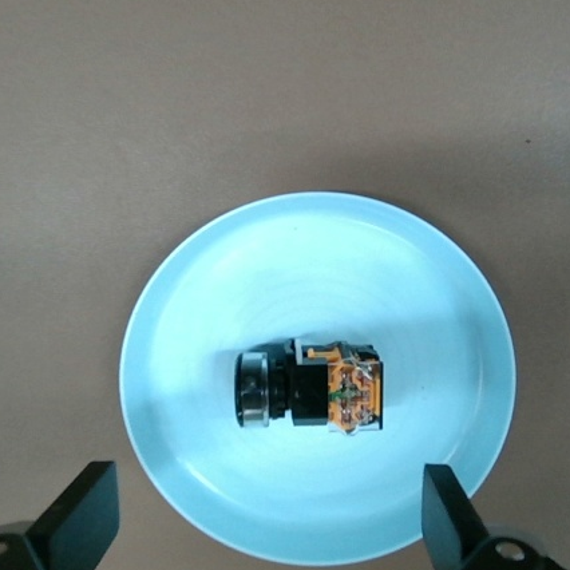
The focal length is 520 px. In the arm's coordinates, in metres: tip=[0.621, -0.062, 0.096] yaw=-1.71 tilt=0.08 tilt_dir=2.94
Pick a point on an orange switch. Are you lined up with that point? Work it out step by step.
Orange switch: pixel (311, 386)
Going straight down, the gripper lands at: (280, 408)
Gap right in the image ≈ 0.014 m
Gap up in the image ≈ 0.011 m
Image right, in the arm's axes = (cos(yaw), sin(yaw)) = (cos(-1.71), sin(-1.71)) = (-0.139, -0.990)
Image up, in the arm's axes = (-sin(yaw), cos(yaw)) = (0.990, -0.139)
Move = gap right · image right + gap up · image up = 0.014 · (-0.139, -0.990) + 0.011 · (0.990, -0.139) = (0.009, -0.015) m
Goal = tip + move = (0.621, -0.062) + (0.009, -0.015) = (0.630, -0.077) m
Distance to move = √(0.009² + (-0.015)²) = 0.017 m
Lined up (within 0.02 m)? 0.017 < 0.02, so yes
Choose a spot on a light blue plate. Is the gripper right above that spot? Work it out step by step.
Light blue plate: pixel (311, 270)
Going straight down, the gripper lands at: (280, 408)
Gap right in the image ≈ 0.015 m
Gap up in the image ≈ 0.059 m
Image right, in the arm's axes = (cos(yaw), sin(yaw)) = (cos(-1.71), sin(-1.71)) = (-0.139, -0.990)
Image up, in the arm's axes = (-sin(yaw), cos(yaw)) = (0.990, -0.139)
Move = gap right · image right + gap up · image up = 0.015 · (-0.139, -0.990) + 0.059 · (0.990, -0.139) = (0.056, -0.023) m
Goal = tip + move = (0.621, -0.062) + (0.056, -0.023) = (0.677, -0.085) m
Distance to move = √(0.056² + (-0.023)²) = 0.061 m
Lined up (within 0.02 m)? 0.061 ≥ 0.02, so no
